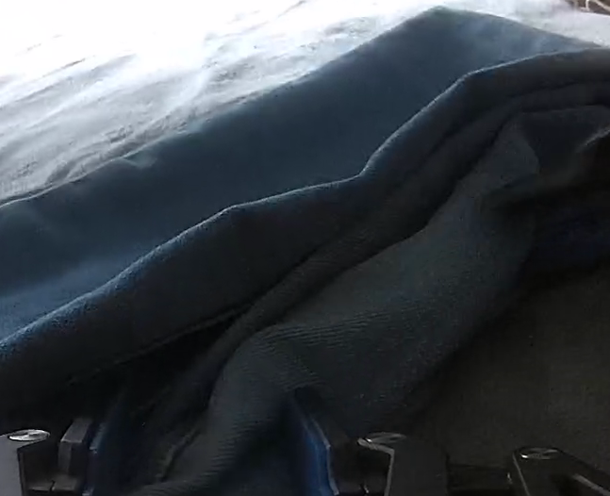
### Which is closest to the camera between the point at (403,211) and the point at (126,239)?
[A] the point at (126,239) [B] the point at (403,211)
[B]

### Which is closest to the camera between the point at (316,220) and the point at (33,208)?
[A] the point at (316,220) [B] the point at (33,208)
[A]

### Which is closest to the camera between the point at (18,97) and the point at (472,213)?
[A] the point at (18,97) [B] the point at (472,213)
[B]

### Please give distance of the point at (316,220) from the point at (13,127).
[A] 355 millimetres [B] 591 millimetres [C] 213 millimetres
[A]

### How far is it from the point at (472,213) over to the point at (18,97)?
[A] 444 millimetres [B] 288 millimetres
[A]

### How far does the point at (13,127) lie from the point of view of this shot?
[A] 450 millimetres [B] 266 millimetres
[A]

